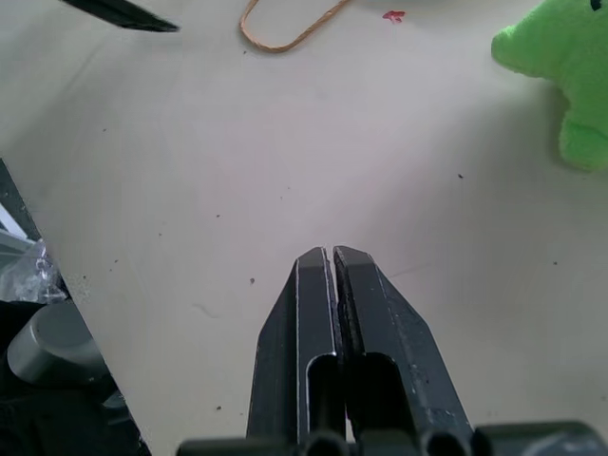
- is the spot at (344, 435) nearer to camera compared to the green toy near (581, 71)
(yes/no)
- Yes
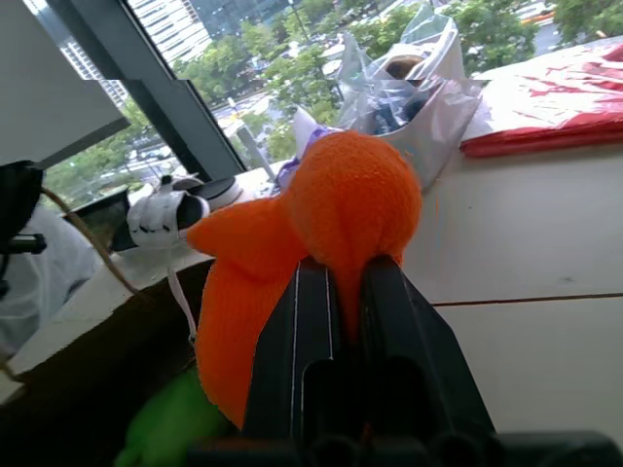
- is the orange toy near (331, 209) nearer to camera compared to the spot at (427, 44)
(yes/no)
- Yes
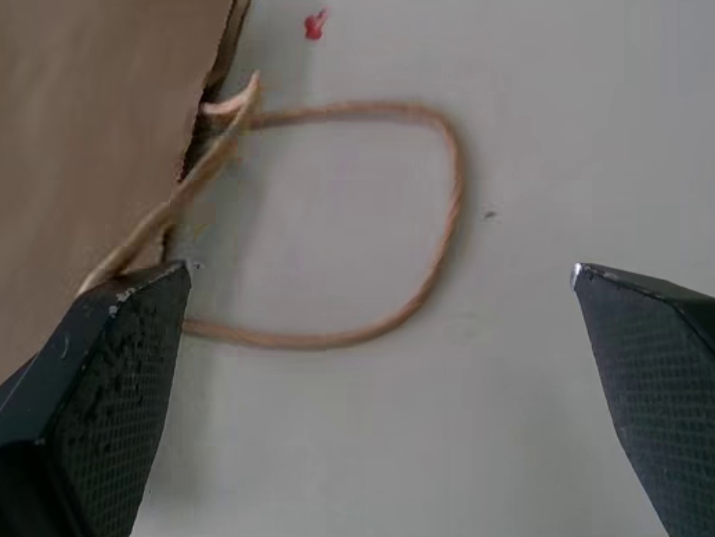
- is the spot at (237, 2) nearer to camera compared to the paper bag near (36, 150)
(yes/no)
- No
